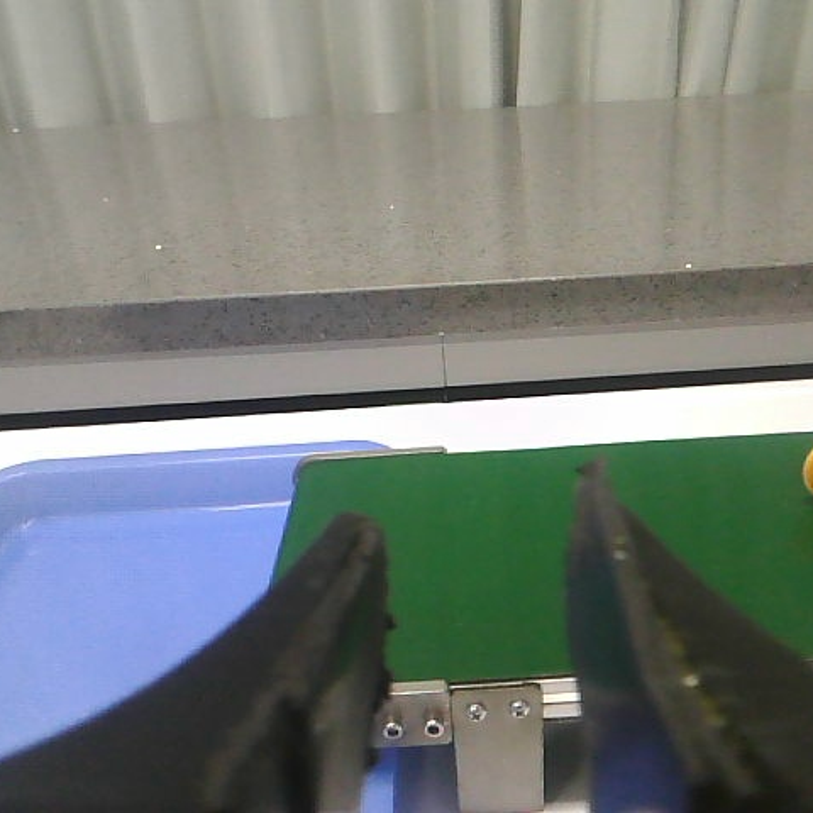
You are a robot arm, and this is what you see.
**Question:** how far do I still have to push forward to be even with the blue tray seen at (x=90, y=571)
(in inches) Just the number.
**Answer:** 11.8

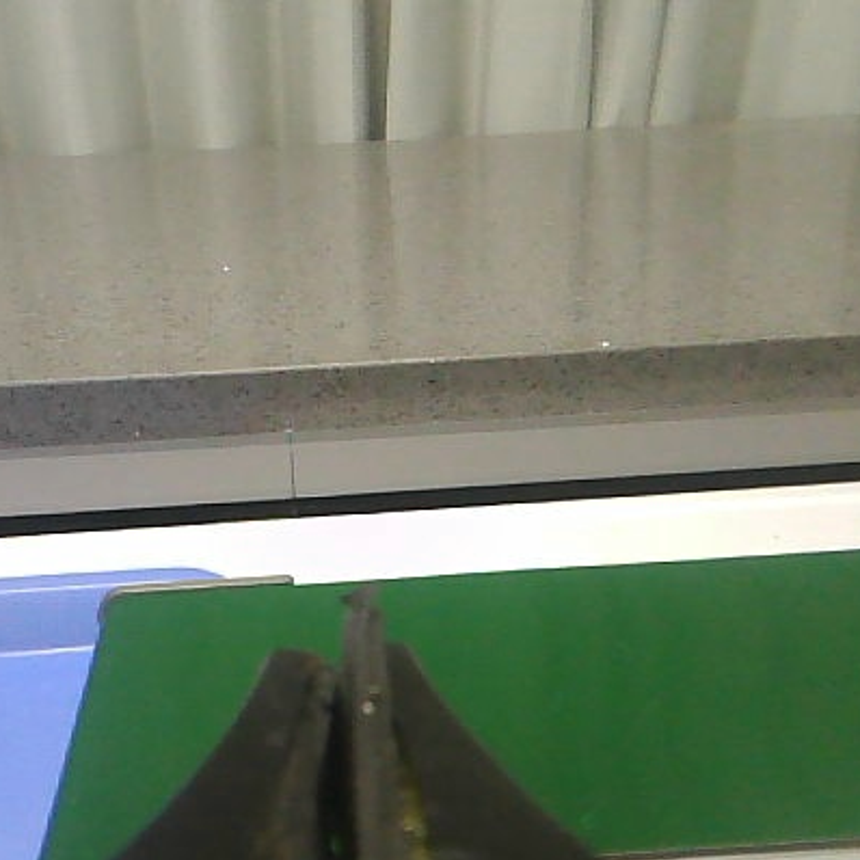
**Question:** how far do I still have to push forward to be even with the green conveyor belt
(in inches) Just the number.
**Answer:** 8.5

